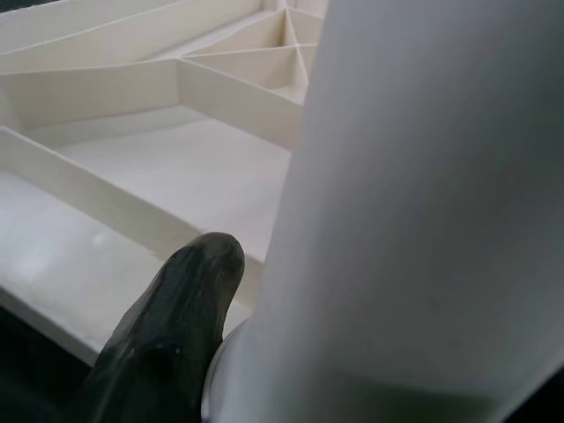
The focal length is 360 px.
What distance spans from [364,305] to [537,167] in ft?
0.16

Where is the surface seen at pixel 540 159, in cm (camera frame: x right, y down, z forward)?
(5.2, -1.0, 7.3)

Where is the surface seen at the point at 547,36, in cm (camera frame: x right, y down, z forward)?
(4.3, -2.8, 5.8)

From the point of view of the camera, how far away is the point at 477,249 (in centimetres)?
8.3

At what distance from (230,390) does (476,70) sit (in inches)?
3.12

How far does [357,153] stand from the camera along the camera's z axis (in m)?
0.07

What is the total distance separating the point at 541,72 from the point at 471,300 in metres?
0.05

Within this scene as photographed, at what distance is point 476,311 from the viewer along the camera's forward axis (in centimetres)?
8.9

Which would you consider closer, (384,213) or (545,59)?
(545,59)

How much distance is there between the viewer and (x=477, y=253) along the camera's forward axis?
83 millimetres

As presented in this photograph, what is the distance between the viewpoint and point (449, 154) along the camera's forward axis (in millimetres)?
78

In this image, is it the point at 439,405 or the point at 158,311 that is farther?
the point at 439,405

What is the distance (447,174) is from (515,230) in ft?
0.06

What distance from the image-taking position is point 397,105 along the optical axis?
0.08 metres

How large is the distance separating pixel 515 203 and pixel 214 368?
7.1cm

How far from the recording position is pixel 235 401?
6.7 centimetres

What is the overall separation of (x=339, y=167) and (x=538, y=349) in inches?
2.85

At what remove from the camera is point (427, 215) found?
0.08 metres

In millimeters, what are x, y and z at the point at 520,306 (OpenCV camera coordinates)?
(58, 24, 87)

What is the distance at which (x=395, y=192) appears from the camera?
0.08 meters
